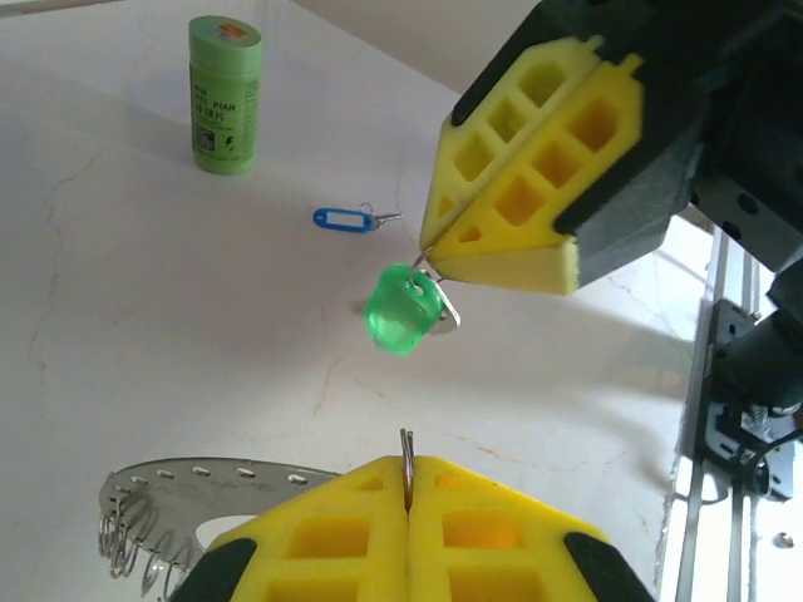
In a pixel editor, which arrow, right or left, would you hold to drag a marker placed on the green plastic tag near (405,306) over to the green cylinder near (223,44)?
left
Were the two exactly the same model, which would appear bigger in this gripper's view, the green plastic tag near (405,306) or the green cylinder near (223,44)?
the green plastic tag
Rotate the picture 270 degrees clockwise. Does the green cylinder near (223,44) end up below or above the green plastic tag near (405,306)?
below
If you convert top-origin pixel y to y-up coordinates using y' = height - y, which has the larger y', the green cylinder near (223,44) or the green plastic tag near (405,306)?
the green cylinder
